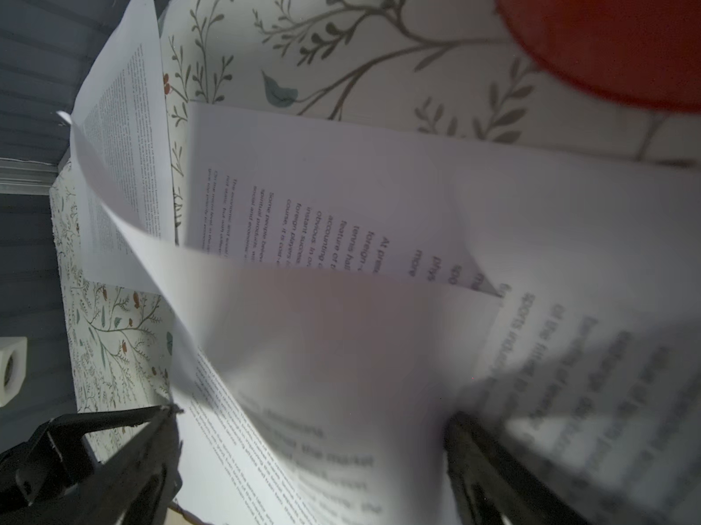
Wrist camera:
**Question:** Suppose the red cup at (640,55) gets flicked horizontally so it leaves the picture as soon as possible. Does it go left or right?
**Answer:** right

**Question:** After giving the photo a quarter turn to the left, is the gripper below or above the files at (593,391)?
**Answer:** below

